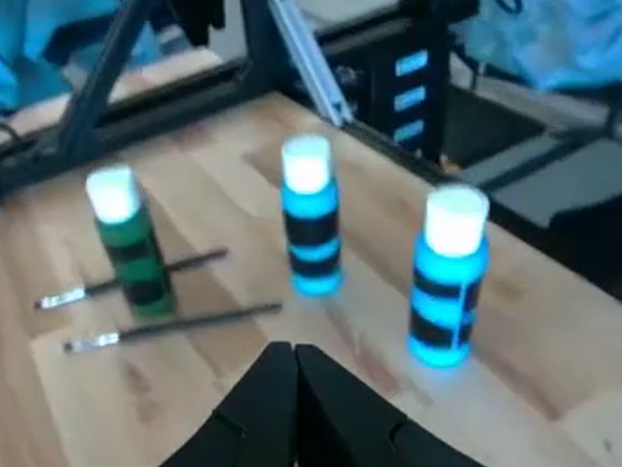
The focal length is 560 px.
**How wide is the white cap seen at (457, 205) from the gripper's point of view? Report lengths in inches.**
about 1.0 inches

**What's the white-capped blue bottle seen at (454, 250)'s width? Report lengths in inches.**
about 1.3 inches

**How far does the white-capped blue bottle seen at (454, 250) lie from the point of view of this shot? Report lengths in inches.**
about 10.2 inches

